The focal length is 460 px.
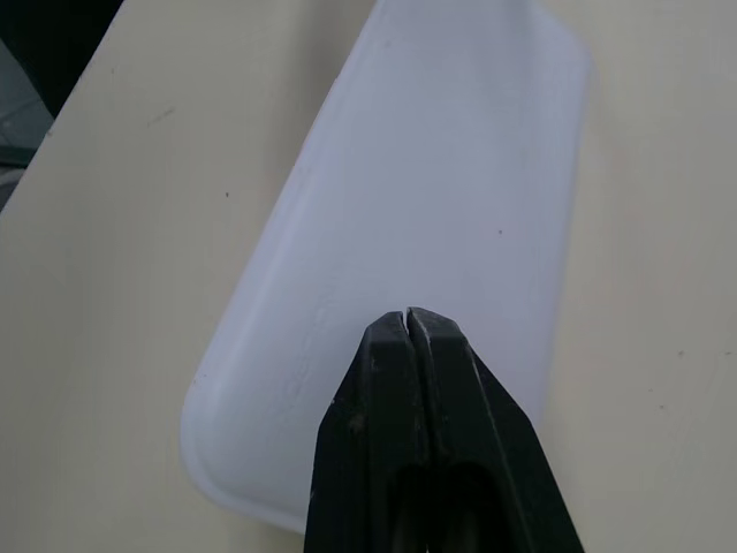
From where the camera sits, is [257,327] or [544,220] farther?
[544,220]

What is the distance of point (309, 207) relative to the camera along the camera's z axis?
0.11 m

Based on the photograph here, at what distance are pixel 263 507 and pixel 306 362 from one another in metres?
0.03

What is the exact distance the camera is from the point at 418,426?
0.203ft

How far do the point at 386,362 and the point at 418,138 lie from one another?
0.07 m

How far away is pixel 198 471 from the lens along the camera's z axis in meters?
0.09

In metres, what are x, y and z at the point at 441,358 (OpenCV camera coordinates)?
(0.013, 0.013, 0.071)

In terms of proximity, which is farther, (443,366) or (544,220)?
(544,220)

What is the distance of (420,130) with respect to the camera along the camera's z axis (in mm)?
125

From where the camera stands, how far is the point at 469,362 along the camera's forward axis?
0.07 metres

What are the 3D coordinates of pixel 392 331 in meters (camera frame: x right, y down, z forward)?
(0.006, 0.010, 0.081)

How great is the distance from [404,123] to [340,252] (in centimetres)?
4.4

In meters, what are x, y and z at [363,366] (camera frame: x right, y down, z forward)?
(0.000, 0.014, 0.072)

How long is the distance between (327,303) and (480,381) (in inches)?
1.63

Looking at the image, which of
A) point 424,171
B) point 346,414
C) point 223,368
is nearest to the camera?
point 346,414

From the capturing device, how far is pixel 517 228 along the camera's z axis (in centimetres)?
12.8

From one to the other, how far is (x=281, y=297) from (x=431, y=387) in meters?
0.04

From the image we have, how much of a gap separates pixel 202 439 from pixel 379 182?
71 millimetres

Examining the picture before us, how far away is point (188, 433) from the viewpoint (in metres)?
0.09

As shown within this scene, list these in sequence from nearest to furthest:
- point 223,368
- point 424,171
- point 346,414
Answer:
point 346,414 < point 223,368 < point 424,171

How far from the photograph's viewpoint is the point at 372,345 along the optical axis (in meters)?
0.07

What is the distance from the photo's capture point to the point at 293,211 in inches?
4.21

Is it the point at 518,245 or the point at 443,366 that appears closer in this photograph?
the point at 443,366
